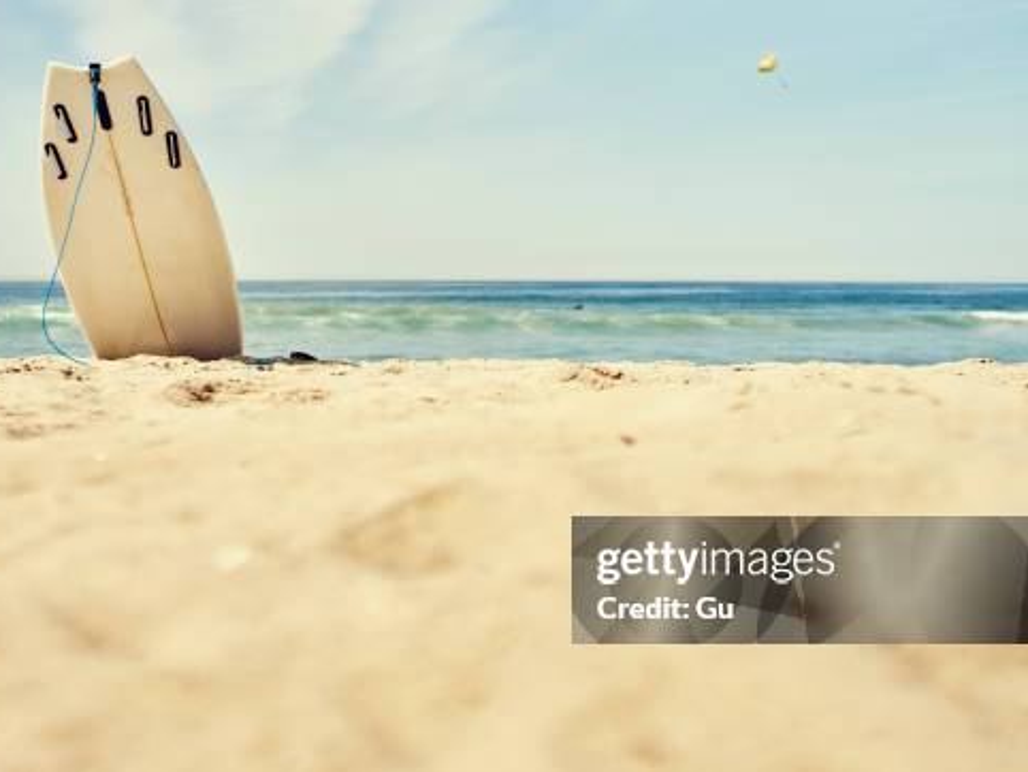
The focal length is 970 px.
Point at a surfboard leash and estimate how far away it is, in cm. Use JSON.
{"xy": [71, 218], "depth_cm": 328.0}
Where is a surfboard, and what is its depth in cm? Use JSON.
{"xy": [135, 220], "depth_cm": 330.6}
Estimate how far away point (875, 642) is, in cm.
121.6
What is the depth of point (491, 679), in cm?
116.0
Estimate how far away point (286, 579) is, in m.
1.271
